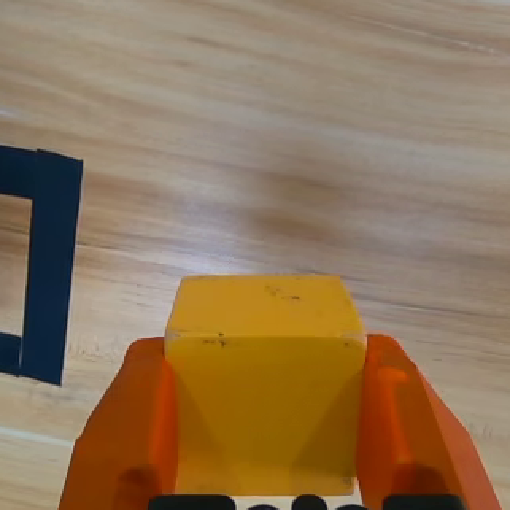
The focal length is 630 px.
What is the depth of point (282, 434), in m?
0.14
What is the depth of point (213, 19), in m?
0.23
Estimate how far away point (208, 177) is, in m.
0.25
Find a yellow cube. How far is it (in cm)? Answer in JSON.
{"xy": [264, 351], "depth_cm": 13.2}
